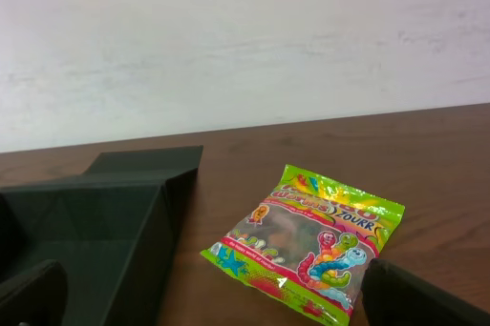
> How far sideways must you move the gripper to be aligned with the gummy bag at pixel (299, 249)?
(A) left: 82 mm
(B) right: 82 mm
(B) right: 82 mm
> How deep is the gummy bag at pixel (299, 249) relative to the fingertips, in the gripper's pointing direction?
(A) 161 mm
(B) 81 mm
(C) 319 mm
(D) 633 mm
(A) 161 mm
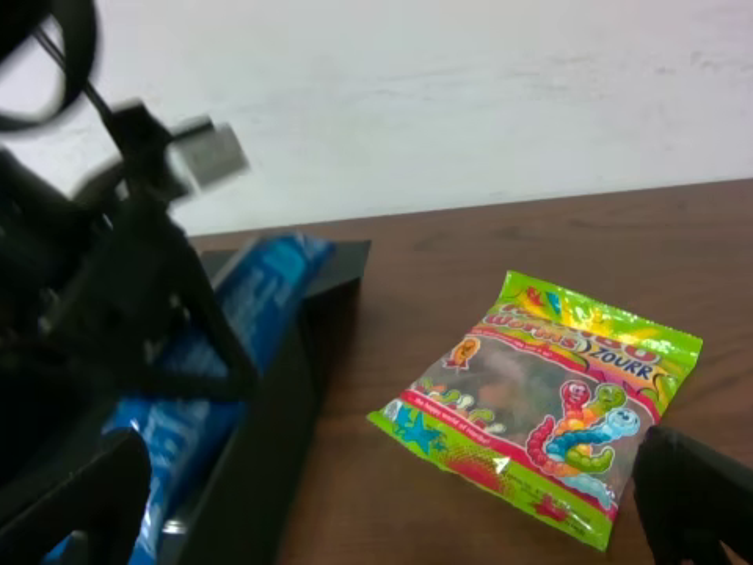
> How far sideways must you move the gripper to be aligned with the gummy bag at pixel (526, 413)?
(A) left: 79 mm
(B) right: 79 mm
(B) right: 79 mm
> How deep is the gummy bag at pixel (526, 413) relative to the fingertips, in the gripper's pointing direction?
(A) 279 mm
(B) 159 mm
(B) 159 mm
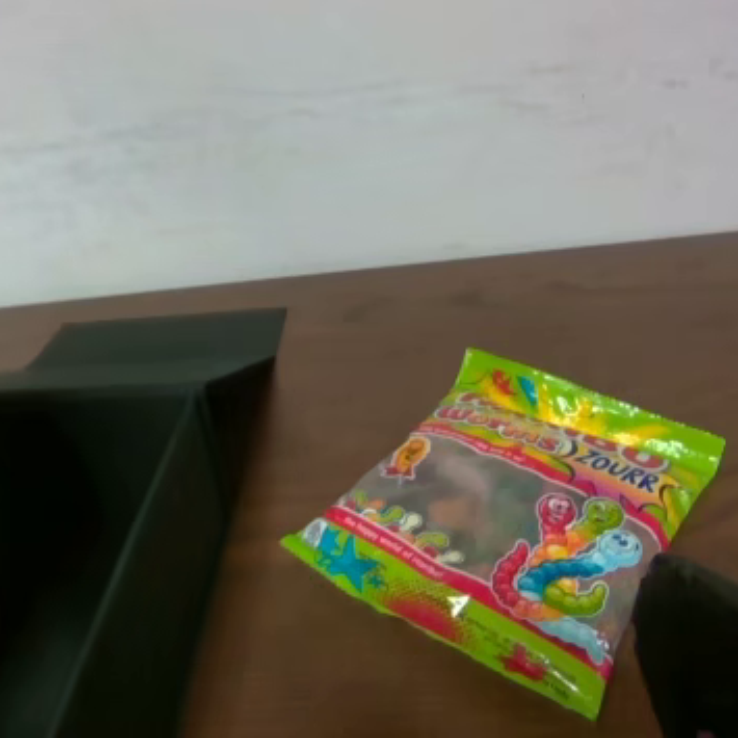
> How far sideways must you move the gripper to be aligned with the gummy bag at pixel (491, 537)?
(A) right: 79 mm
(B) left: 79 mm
(A) right: 79 mm
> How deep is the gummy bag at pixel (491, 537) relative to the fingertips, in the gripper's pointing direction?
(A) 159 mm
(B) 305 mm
(A) 159 mm
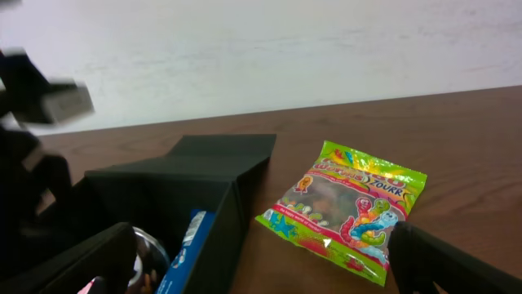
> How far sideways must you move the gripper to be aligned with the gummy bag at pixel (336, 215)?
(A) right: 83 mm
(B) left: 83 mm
(A) right: 83 mm
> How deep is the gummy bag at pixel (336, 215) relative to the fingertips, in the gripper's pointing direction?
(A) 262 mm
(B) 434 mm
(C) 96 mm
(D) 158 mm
(D) 158 mm
